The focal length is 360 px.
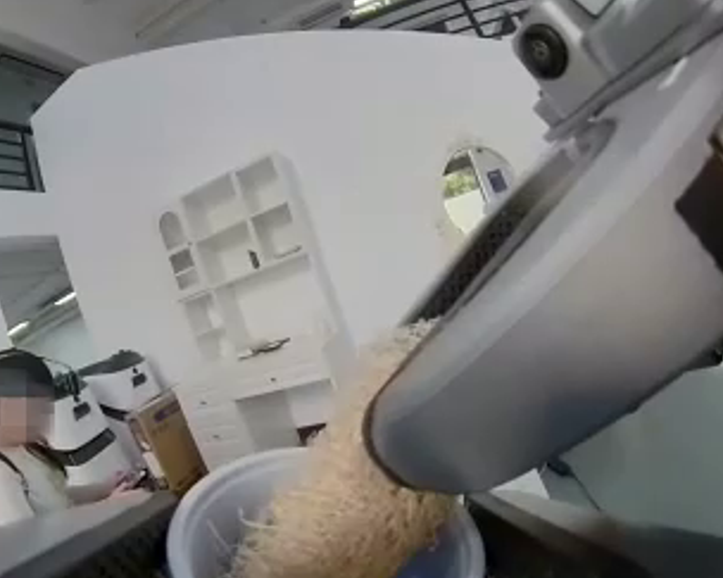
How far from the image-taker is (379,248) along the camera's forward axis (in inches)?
88.34

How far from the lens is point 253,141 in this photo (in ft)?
7.481

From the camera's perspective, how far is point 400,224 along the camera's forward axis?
2213mm

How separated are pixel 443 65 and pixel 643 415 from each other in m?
2.278

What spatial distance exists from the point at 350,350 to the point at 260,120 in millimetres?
1657

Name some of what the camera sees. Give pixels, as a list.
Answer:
- scrubber (317, 538)

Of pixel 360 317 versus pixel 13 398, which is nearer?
pixel 13 398

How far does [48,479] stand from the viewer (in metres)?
0.665

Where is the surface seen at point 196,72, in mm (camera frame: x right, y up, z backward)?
(-1166, 1622, -2283)

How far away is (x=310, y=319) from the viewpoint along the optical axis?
7.682 ft

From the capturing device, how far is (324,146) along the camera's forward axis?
2.225m

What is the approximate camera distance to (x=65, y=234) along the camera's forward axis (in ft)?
8.583

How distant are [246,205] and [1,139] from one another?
9.516ft

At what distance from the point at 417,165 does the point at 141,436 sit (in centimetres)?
241.6

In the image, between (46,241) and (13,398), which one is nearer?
(13,398)

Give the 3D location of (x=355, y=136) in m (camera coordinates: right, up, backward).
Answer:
(-0.025, 0.959, -2.195)

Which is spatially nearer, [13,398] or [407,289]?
[13,398]

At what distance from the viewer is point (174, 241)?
2.248 m
